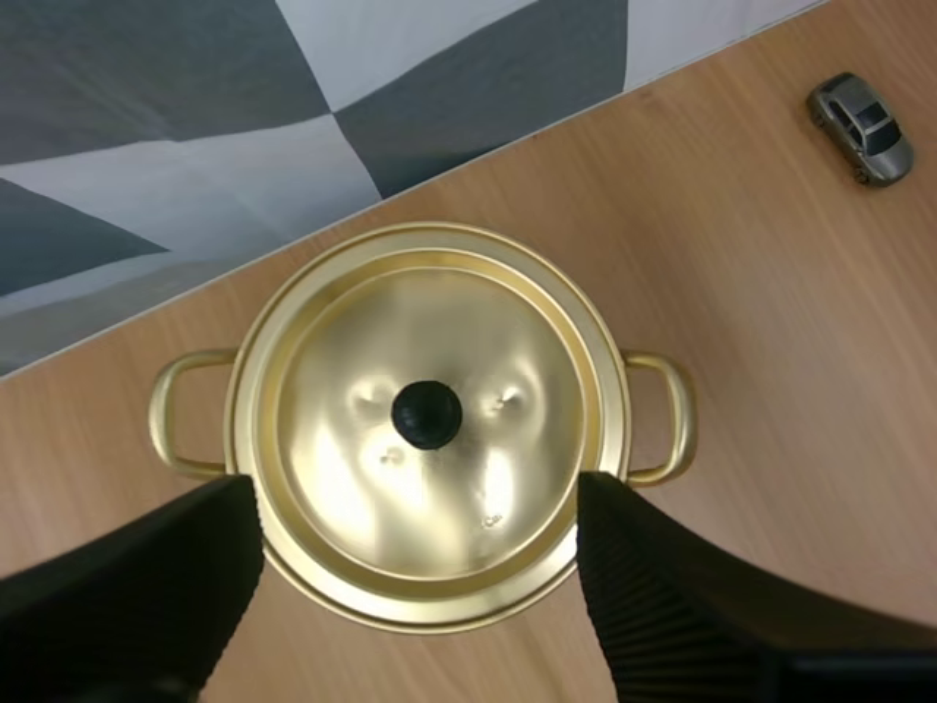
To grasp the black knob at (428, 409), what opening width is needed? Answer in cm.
About 2.9 centimeters.

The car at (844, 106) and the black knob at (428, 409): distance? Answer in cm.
About 28.0 centimeters.

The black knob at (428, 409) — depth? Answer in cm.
About 23.3 centimeters.

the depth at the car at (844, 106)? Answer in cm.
About 30.7 centimeters.

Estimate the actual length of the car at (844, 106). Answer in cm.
About 6.7 centimeters.

